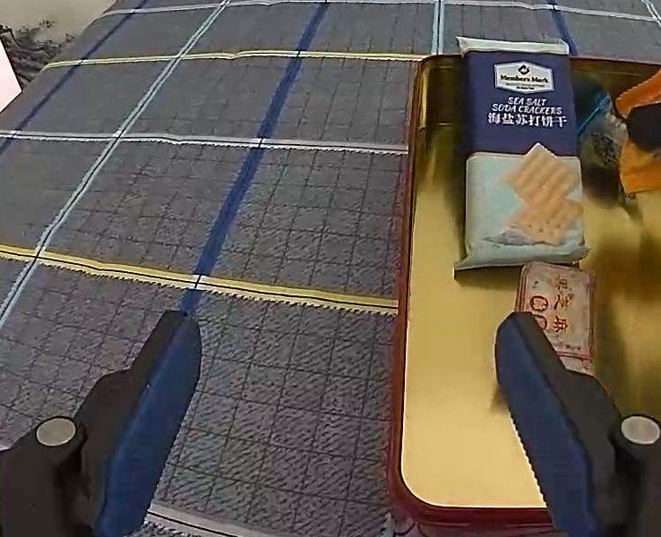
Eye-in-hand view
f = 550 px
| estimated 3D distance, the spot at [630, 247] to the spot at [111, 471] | 0.25 m |
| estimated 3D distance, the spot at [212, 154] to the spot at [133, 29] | 0.25 m |
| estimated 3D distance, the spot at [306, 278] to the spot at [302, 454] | 0.09 m |
